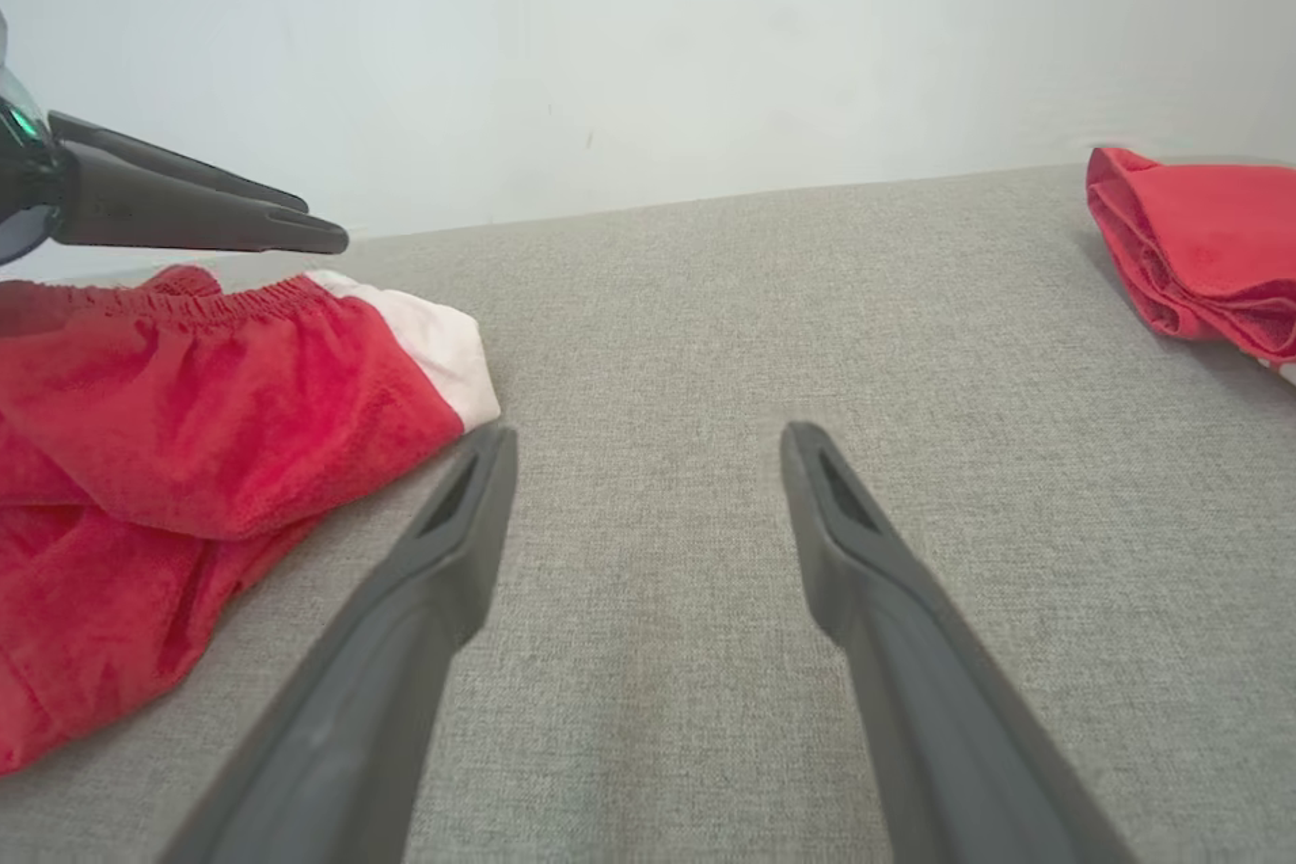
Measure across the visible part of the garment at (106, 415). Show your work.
True size ≈ 11.3 cm
Endpoints: (40, 285), (212, 624)
Size in the image = √((212 − 40)² + (624 − 285)²) = 380 px
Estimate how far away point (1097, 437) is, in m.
0.207
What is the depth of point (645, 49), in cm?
55.8
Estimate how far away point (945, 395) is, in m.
0.229
